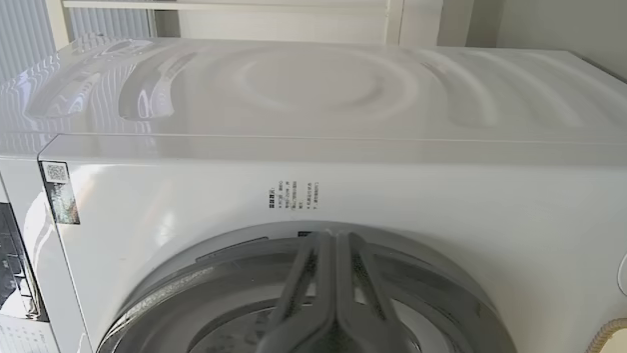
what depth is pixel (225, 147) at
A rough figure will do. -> 42 cm
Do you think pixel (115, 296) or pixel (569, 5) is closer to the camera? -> Pixel (115, 296)
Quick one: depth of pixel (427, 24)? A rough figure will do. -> 117 cm
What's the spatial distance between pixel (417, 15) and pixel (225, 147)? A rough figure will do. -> 89 cm
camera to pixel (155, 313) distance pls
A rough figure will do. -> 44 cm
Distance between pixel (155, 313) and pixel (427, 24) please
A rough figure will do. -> 98 cm
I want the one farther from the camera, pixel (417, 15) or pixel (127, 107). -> Pixel (417, 15)
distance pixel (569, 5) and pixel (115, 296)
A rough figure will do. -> 80 cm
